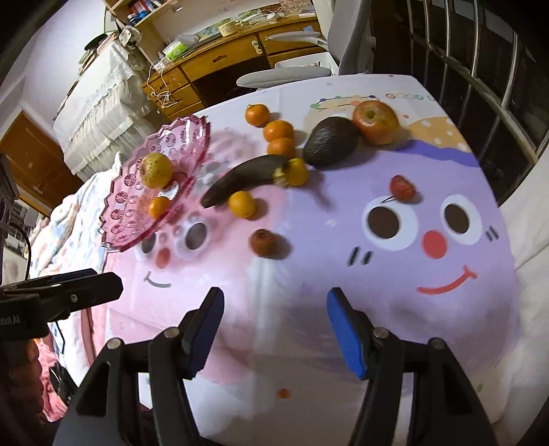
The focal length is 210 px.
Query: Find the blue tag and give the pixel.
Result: not in view
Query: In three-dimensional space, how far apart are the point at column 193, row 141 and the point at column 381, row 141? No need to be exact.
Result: 12 in
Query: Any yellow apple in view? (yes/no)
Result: yes
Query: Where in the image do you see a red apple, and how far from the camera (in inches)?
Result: column 375, row 120, 8 in
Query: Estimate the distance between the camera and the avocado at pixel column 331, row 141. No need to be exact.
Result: 9 in
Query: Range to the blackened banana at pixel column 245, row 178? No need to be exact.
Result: 11 in
